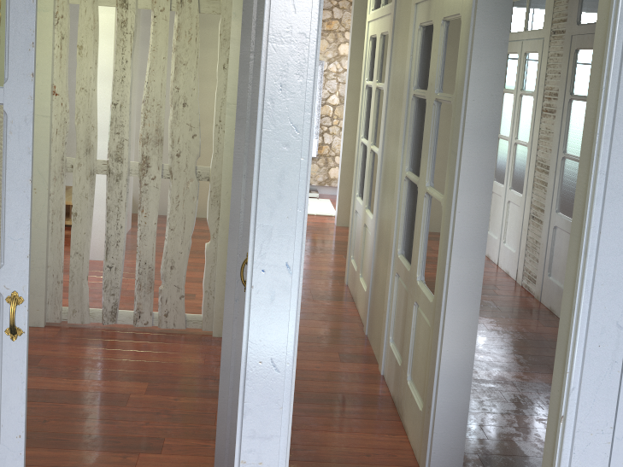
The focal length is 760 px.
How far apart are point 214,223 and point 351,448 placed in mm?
1709

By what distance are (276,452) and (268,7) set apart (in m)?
1.07

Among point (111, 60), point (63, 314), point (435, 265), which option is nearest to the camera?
point (63, 314)

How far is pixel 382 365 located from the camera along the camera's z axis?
441 cm

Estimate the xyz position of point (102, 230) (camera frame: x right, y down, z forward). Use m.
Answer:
(-1.72, -0.02, 6.20)

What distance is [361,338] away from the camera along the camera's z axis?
4.98 m

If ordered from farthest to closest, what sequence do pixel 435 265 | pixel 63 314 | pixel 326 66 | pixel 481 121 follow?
pixel 326 66 > pixel 435 265 > pixel 63 314 > pixel 481 121

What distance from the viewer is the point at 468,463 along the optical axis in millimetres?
3532

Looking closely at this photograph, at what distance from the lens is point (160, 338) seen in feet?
15.3

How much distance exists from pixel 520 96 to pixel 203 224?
3.40 metres

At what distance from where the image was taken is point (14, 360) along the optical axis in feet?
5.94

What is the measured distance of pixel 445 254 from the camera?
312cm

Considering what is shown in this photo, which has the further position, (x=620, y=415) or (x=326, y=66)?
(x=326, y=66)

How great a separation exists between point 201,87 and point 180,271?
12.1ft

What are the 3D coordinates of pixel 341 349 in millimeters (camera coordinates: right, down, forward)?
(182, 711, 4756)

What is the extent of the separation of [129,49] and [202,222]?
3729mm

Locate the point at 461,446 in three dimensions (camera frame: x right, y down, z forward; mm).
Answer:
(621, 877, 3255)

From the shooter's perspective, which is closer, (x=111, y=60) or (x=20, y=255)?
(x=20, y=255)

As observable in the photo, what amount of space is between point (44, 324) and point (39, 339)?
22 cm

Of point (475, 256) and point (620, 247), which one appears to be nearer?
point (620, 247)

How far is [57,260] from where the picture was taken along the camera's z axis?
4.66 meters

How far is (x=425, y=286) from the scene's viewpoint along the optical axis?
11.7 ft

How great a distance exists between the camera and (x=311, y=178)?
10277 millimetres
